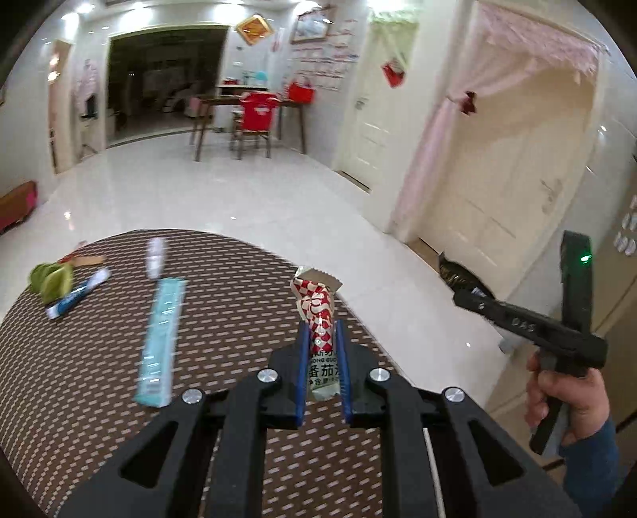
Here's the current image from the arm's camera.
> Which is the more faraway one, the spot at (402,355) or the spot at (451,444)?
The spot at (402,355).
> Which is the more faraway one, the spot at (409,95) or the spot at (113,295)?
The spot at (409,95).
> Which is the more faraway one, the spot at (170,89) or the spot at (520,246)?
The spot at (170,89).
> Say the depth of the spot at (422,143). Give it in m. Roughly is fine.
~1.4 meters.
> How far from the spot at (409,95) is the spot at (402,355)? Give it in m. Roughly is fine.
~1.7 meters.
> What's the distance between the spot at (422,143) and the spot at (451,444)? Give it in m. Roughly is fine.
~1.8 meters.
